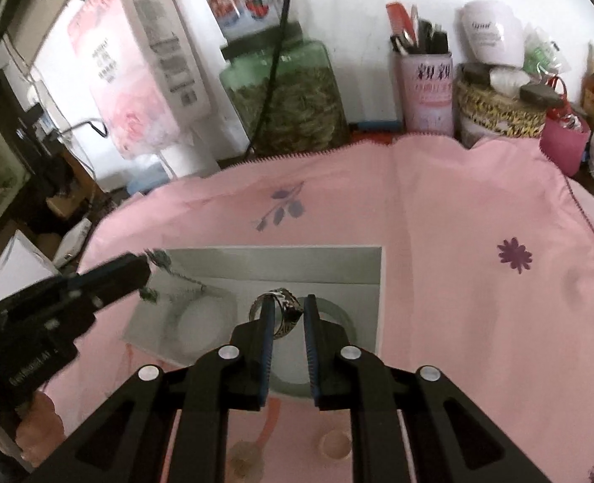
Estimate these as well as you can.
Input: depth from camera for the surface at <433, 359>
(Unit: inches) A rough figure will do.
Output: Looks like 5 inches.
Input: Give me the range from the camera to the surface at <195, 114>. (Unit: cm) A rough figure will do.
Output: 27 centimeters, roughly.
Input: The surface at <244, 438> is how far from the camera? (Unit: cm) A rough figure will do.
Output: Roughly 14 centimeters.
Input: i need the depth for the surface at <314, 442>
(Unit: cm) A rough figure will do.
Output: Somewhere near 12 centimeters.
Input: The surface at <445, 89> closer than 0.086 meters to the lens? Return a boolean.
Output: False
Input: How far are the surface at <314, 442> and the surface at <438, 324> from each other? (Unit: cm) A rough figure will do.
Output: Looks like 11 centimeters.
